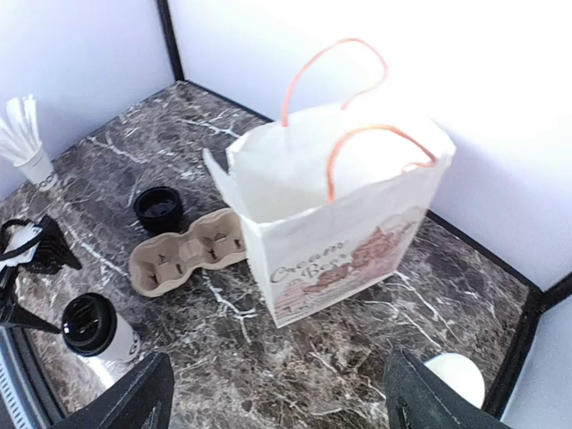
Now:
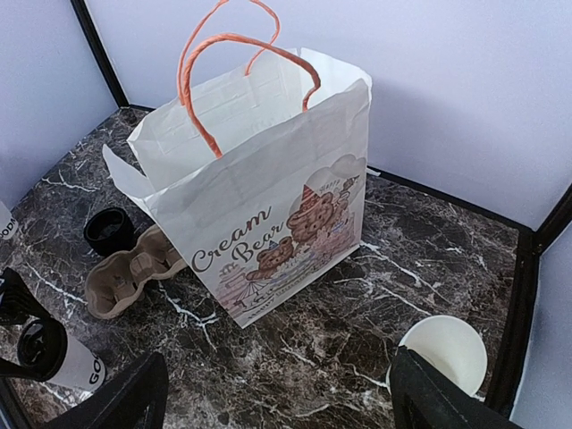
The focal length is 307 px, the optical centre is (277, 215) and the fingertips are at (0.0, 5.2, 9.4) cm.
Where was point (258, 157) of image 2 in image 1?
[355, 203]
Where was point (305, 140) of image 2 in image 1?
[392, 194]
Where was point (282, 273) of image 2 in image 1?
[330, 289]
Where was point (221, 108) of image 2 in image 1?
[313, 135]
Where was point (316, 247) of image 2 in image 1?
[364, 272]
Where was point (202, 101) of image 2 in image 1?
[300, 126]
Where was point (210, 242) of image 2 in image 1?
[292, 262]
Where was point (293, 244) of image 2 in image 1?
[348, 268]
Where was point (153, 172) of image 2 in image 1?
[242, 181]
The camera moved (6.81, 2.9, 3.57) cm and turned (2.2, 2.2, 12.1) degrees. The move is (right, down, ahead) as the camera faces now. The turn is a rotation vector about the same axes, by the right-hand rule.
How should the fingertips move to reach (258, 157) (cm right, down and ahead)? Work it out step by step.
Same point in image 1: (355, 203)
Lens distortion: small
With the camera's turn undone = (355, 203) rotated by (-2.2, -2.2, -12.1) degrees = (340, 200)
Shift in x = 340 - 258 = 82 px
Pixels from centre = 340 - 277 = 63 px
Depth = (focal length * move right - pixels from centre * move ahead) / shift = (307 * 6.81 - 63 * 3.57) / 82 = (2090.67 - 224.91) / 82 = 1865.76 / 82 = 22.8 cm
Right of the camera = (x - centre x) * depth / focal length = (258 - 277) * 22.8 / 307 = -1.4 cm
Down from the camera = (y - centre y) * depth / focal length = (157 - 215) * 22.8 / 307 = -4.3 cm
From the fingertips = (right, down, depth) - fingertips = (-1.4, -4.3, 22.8) - (0.0, 5.2, 9.4) = (-1.4, -9.5, 13.4) cm
Is that point where the fingertips would close? no
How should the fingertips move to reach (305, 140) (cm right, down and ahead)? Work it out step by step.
Same point in image 1: (392, 194)
Lens distortion: too large to triangulate
Estimated depth ~ 23.6 cm
Right of the camera = (x - centre x) * depth / focal length = (305 - 277) * 23.6 / 307 = 2.2 cm
Down from the camera = (y - centre y) * depth / focal length = (140 - 215) * 23.6 / 307 = -5.8 cm
From the fingertips = (right, down, depth) - fingertips = (2.2, -5.8, 23.6) - (0.0, 5.2, 9.4) = (2.2, -11.0, 14.2) cm
Is that point where the fingertips would close? no
